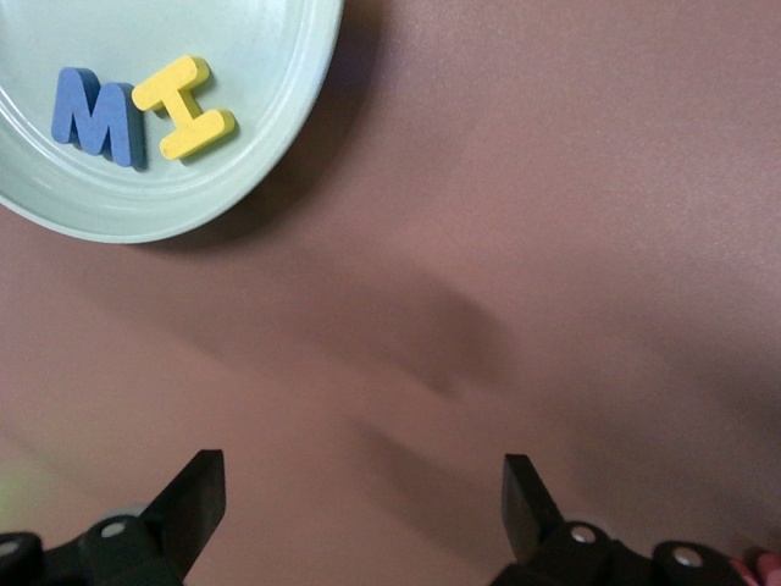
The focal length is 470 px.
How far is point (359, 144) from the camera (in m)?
0.179
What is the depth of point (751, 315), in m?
0.167
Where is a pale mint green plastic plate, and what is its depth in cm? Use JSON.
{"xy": [266, 49], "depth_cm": 17.1}
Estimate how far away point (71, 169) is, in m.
0.200
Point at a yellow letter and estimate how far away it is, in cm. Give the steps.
Position in the image: (166, 90)
Opposite edges: (163, 70), (204, 144)
Size in the image = sqrt((204 - 163)^2 + (144 - 70)^2) = 85 px
Real size: about 3.0 cm
Distance from the camera = focal length * real size / size in the image = 470 * 3.0 / 85 = 16.6 cm
